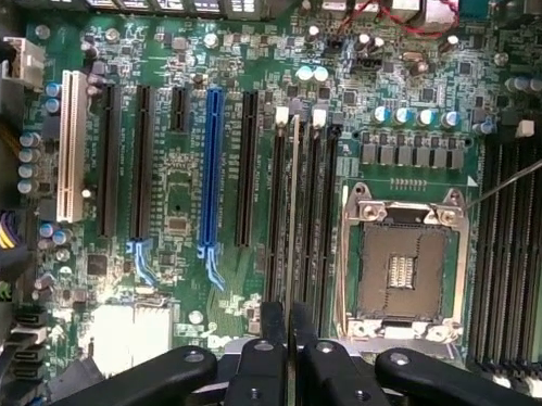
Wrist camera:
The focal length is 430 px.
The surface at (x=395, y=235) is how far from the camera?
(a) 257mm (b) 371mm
(a)
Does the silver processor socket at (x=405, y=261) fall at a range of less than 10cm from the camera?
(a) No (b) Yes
(a)
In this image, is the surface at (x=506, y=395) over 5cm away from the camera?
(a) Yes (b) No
(a)
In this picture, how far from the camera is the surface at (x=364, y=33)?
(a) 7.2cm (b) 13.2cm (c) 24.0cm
(c)
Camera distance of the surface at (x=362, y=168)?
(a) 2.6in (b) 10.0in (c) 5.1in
(b)
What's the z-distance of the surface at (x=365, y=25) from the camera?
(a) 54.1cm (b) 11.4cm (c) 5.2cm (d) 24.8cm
(d)
